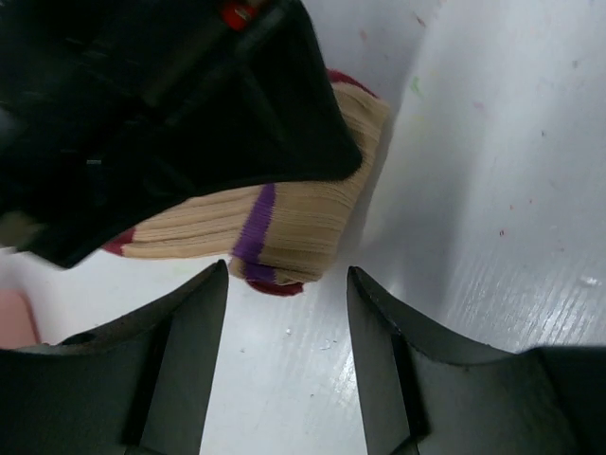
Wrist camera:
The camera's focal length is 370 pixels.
> Which is nearer to the camera, would you say: the surface at column 429, row 97 or the surface at column 313, row 145? Reply in plain English.
Between the surface at column 429, row 97 and the surface at column 313, row 145, the lens is nearest to the surface at column 313, row 145.
> Less than 20 centimeters from the camera: is that where the surface at column 513, row 236 is? Yes or no?
yes
> Let me know the depth of the surface at column 340, row 60. A rough figure will do. Reply in plain English.
The distance between the lens and the surface at column 340, row 60 is 19 centimeters.
